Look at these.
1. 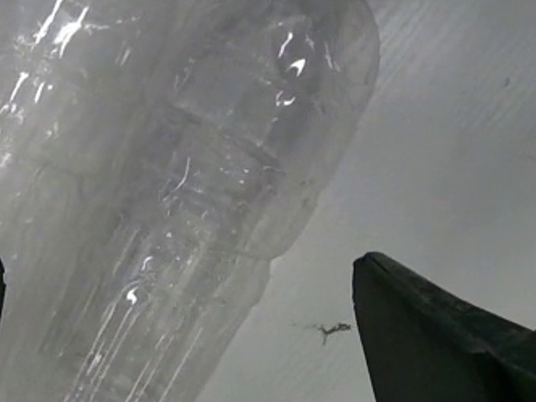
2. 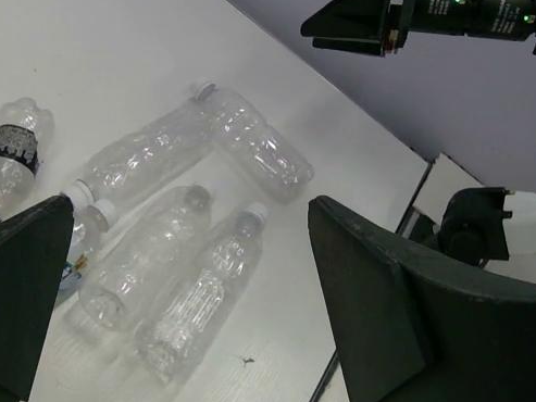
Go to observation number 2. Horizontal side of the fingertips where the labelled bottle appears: left
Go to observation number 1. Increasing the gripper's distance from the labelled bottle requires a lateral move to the right.
